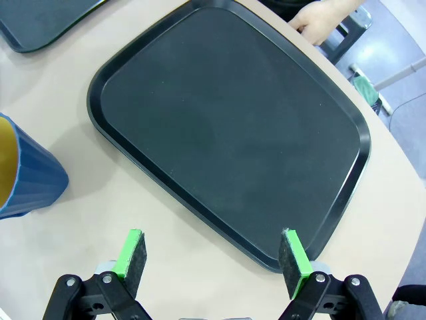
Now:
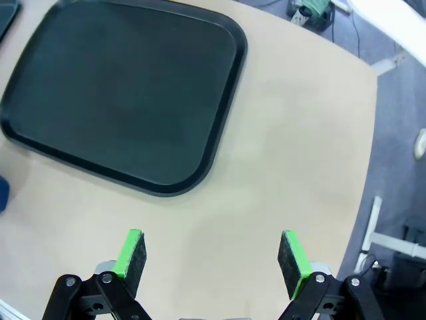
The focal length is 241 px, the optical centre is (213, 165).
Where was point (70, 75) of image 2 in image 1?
[208, 93]
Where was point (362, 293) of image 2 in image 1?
on the gripper
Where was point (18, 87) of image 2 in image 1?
[128, 65]
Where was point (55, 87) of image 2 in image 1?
[184, 95]
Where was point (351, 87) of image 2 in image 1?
[412, 209]
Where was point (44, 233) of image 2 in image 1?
[101, 261]
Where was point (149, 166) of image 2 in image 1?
[265, 235]
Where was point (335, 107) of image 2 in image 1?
[400, 223]
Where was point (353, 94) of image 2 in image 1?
[411, 215]
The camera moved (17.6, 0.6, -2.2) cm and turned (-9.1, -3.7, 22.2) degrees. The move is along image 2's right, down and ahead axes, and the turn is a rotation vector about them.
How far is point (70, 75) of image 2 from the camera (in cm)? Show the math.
Same point in image 1: (208, 93)
Lens distortion: too large to triangulate
Depth: about 28.7 cm
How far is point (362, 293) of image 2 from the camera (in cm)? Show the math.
Same point in image 1: it moves with the camera, so can't triangulate
Depth: about 7.2 cm
